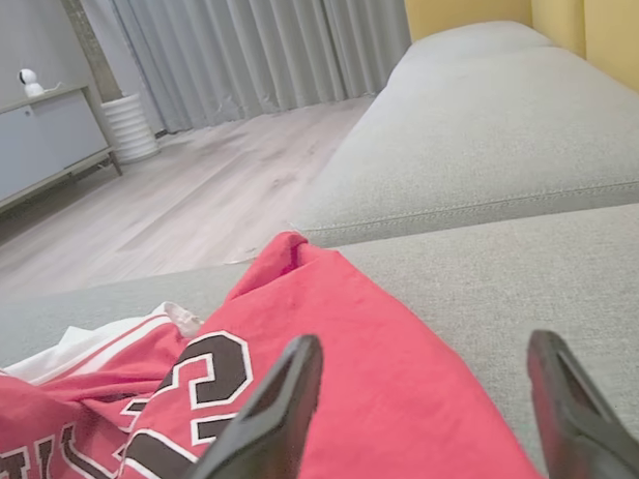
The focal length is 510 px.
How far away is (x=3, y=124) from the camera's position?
2539 mm

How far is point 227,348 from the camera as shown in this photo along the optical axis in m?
0.265

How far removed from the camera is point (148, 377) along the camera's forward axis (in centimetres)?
29.4

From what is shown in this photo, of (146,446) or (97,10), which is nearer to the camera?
(146,446)

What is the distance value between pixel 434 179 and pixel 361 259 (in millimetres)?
256

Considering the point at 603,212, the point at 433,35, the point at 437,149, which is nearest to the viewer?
the point at 603,212

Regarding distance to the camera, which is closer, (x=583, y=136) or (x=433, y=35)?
(x=583, y=136)

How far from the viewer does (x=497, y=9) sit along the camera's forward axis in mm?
2530

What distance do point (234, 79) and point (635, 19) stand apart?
3.375 m

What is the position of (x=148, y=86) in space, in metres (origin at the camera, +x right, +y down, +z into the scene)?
(-1.211, -1.096, 4.162)

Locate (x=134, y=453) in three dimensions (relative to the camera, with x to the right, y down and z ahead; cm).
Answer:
(-7.7, 9.0, 22.1)

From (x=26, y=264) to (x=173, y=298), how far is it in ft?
6.191

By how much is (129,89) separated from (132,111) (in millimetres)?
478

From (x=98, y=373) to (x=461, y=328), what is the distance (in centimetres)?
20.3

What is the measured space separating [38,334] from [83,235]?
193.4cm

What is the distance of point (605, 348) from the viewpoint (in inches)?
9.07

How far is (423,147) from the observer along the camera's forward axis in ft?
2.364

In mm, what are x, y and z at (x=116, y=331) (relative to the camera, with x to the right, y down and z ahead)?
(-124, 58, 338)

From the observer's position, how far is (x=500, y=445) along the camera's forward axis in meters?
0.173

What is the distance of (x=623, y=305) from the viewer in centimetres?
25.7

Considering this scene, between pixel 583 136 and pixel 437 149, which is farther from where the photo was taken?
pixel 437 149

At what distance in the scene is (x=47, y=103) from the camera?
2790 mm

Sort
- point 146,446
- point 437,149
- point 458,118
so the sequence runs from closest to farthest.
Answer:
point 146,446, point 437,149, point 458,118
